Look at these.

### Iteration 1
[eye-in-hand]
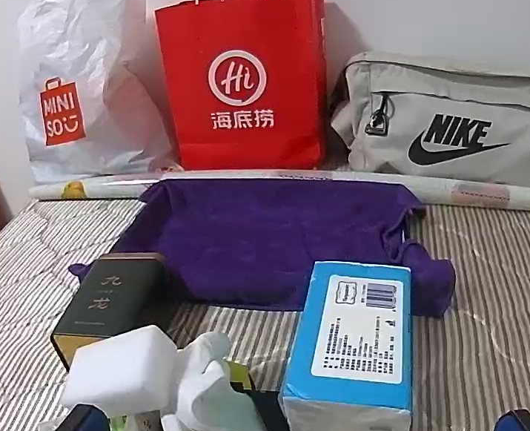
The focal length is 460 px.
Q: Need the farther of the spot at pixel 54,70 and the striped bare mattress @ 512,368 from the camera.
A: I'd go with the spot at pixel 54,70.
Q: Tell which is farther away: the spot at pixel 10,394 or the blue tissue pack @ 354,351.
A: It's the spot at pixel 10,394.

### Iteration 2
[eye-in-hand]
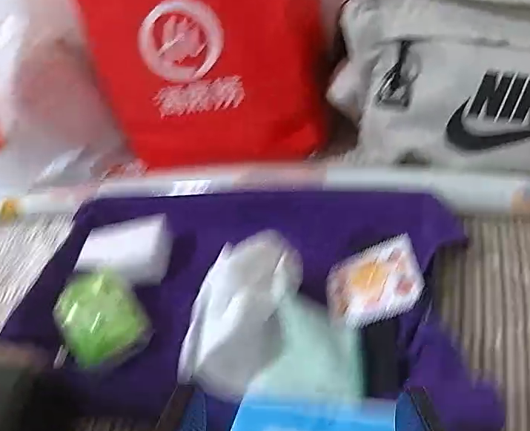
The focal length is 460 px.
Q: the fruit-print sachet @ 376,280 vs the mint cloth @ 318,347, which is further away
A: The more distant is the fruit-print sachet.
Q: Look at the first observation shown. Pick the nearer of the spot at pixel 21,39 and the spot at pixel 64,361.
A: Closer: the spot at pixel 64,361

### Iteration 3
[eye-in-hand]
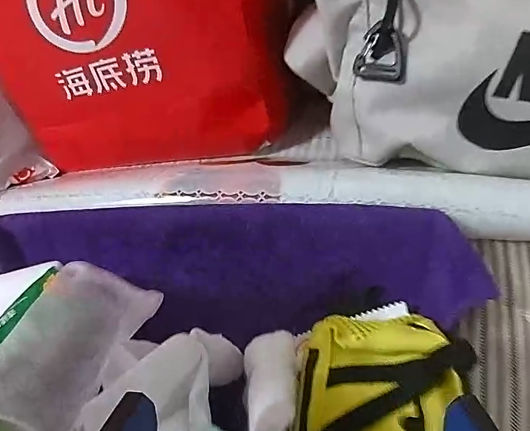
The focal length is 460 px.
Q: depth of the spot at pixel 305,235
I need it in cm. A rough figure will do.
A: Its depth is about 25 centimeters.
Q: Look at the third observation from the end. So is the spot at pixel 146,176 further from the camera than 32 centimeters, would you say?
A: Yes.
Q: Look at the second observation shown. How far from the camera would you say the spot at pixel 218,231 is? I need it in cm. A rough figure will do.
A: Maybe 41 centimeters.
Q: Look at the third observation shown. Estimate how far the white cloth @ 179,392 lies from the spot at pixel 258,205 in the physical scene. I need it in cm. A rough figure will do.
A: I get 13 centimeters.
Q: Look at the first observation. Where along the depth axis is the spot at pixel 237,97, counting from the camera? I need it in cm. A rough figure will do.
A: About 66 centimeters from the camera.
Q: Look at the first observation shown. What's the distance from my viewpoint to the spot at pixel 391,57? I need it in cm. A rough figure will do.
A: The spot at pixel 391,57 sits about 61 centimeters away.
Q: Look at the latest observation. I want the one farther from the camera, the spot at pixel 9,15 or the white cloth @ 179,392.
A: The spot at pixel 9,15, by depth.
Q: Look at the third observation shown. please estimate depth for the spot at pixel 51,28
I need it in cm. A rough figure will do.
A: 30 centimeters, roughly.
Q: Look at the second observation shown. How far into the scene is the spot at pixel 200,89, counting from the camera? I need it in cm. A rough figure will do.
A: Maybe 46 centimeters.
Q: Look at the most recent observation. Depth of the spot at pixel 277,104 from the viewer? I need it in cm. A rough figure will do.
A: It's about 34 centimeters away.
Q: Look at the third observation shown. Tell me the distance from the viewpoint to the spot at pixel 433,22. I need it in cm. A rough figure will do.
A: Around 23 centimeters.
